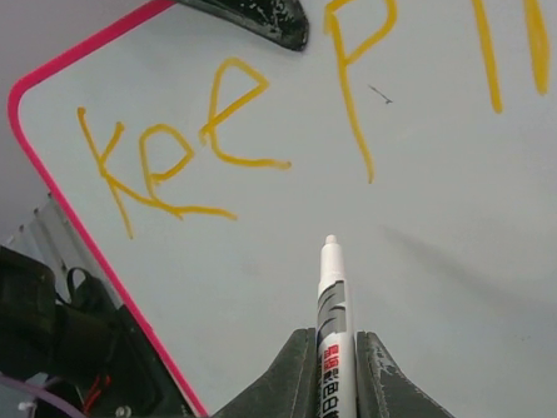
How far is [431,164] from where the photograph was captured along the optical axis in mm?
237

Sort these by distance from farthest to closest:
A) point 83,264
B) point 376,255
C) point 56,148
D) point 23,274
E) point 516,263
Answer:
point 83,264, point 23,274, point 56,148, point 376,255, point 516,263

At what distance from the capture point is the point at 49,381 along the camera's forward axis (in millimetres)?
547

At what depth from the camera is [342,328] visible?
0.129 meters

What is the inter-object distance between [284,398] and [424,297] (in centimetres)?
19.1

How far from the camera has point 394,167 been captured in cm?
24.4

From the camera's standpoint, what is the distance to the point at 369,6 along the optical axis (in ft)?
0.716

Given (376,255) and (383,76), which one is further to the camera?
(376,255)

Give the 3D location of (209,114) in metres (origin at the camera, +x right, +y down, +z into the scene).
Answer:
(-0.031, -0.043, 0.263)

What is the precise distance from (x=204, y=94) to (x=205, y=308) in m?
0.120

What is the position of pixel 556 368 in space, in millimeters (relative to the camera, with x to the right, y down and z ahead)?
(138, 79, 250)

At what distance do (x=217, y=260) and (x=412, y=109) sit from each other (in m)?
0.132

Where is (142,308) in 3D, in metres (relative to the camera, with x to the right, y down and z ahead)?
(-0.078, 0.058, 0.324)

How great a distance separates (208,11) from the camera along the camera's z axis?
0.227 metres

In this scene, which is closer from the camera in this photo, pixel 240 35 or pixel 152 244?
pixel 240 35

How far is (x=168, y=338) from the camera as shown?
326 mm

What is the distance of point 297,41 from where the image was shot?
22.9 centimetres

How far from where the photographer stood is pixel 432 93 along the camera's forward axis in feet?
0.734

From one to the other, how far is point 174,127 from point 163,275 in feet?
0.287

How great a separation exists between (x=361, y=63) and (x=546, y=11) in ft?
0.241

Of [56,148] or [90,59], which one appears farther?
[56,148]

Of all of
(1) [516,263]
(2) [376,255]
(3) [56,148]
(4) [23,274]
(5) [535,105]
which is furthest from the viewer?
(4) [23,274]

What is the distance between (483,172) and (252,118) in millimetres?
107
